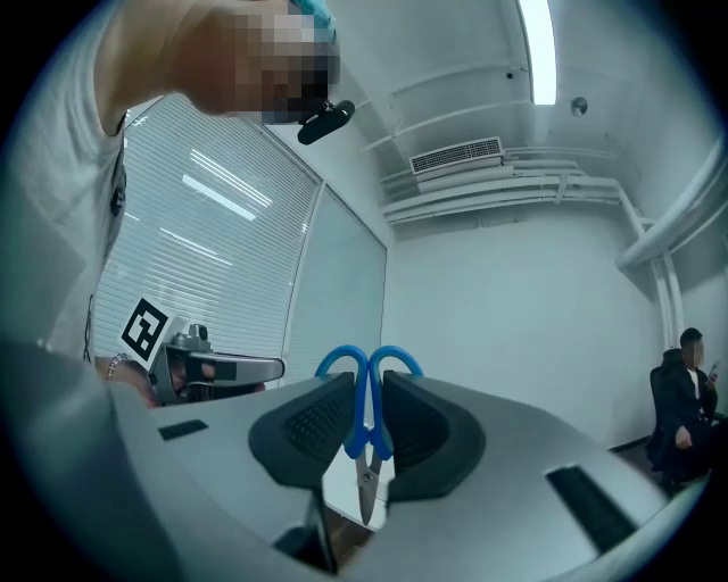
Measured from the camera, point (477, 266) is 1.61 m away.
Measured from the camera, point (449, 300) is 1.67 m away.
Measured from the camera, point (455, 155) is 1.19 m away.
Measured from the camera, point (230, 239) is 0.64 m away.
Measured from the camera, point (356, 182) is 1.47 m away.
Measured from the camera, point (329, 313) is 1.13 m away.
